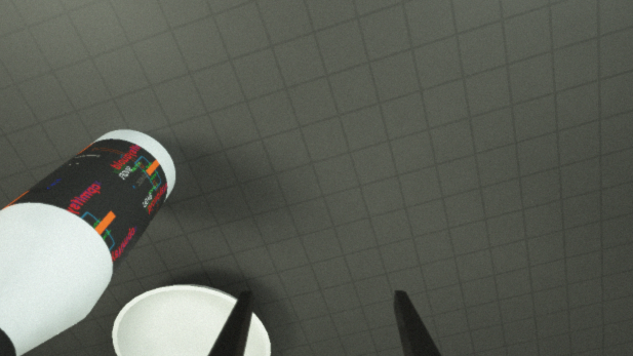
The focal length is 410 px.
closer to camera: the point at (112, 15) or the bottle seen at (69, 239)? bottle seen at (69, 239)
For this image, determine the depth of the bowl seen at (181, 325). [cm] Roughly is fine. 29
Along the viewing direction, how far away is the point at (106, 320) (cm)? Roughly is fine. 29
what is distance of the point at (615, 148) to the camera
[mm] 236
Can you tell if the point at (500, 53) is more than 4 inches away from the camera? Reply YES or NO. YES
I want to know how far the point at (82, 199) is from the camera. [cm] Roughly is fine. 16
